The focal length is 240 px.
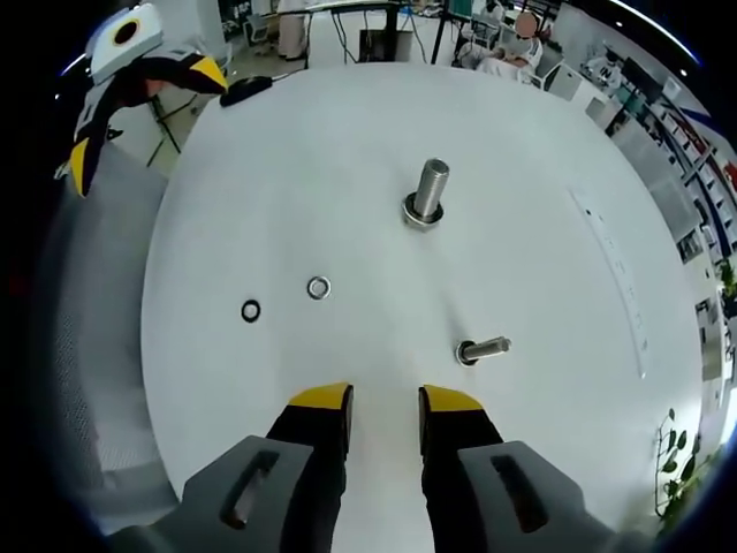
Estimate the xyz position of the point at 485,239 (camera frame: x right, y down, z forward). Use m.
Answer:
(0.101, -0.039, 0.210)

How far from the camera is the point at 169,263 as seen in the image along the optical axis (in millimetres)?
186

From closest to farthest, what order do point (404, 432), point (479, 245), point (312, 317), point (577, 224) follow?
point (404, 432)
point (312, 317)
point (479, 245)
point (577, 224)

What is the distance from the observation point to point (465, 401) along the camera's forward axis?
83mm

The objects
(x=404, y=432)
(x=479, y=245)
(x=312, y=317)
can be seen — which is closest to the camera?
(x=404, y=432)

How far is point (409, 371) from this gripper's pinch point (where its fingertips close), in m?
0.04

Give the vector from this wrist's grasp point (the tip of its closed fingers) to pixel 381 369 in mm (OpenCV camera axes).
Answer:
(-1, 1, 40)

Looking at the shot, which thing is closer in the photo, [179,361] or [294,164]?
[179,361]

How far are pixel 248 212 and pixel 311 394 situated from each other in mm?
191

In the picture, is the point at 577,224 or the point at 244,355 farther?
the point at 577,224

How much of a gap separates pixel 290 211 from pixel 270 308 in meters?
0.09

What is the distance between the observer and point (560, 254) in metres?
0.21

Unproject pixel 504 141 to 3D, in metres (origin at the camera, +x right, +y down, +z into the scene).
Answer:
(0.188, -0.206, 0.281)

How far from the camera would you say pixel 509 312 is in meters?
0.18

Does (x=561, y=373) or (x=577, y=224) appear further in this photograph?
(x=577, y=224)

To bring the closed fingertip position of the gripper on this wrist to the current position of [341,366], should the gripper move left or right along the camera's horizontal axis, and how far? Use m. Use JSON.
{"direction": "left", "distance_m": 0.030}

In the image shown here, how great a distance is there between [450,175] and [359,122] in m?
0.14

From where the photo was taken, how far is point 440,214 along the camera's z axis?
196 mm

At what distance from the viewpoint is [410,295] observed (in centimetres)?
18.6

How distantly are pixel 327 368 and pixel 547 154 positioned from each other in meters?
0.43

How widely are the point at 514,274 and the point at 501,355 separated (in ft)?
0.25

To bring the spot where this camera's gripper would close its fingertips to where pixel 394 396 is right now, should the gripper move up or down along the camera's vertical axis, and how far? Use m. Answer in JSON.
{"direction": "down", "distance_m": 0.020}

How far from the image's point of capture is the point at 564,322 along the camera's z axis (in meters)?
0.18

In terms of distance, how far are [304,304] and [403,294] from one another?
0.250 feet

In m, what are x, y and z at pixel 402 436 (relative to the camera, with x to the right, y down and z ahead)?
(0.018, 0.110, 0.147)

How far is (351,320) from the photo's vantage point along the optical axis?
6.98 inches

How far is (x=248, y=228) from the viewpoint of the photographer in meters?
0.20
